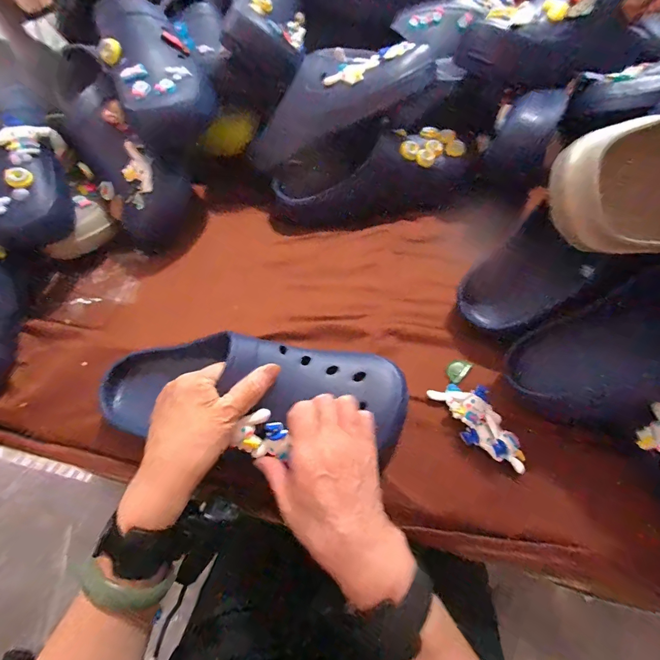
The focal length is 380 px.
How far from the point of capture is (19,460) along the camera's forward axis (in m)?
1.00

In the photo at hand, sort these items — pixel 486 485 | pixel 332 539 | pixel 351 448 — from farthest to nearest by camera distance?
pixel 486 485
pixel 351 448
pixel 332 539

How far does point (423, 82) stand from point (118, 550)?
0.56 meters

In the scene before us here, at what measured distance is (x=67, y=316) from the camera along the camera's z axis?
1.549 feet

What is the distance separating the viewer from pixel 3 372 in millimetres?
447

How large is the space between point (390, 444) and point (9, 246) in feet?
1.64

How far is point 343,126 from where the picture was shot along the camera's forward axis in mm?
482

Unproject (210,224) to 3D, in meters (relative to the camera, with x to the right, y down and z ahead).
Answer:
(-0.165, -0.146, 0.528)

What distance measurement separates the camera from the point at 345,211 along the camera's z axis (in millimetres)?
525

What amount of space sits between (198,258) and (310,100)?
251mm

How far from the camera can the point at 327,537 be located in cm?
26.2

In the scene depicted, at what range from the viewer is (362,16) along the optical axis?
0.70 meters

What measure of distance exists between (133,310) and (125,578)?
1.070 ft

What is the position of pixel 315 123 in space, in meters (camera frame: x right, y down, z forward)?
(-0.019, -0.263, 0.484)

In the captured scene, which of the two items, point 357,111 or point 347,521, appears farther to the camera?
point 357,111

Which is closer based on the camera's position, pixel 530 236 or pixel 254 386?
pixel 254 386

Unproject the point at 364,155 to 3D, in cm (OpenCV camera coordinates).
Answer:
(4.5, -22.8, 49.7)

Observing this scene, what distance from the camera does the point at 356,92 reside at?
46.2 centimetres

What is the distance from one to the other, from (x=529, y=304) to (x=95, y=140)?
21.61 inches

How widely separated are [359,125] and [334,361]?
1.032 feet

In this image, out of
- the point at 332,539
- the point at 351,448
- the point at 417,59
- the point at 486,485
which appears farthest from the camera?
the point at 417,59

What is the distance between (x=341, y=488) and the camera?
0.891ft

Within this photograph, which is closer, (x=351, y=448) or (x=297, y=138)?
(x=351, y=448)
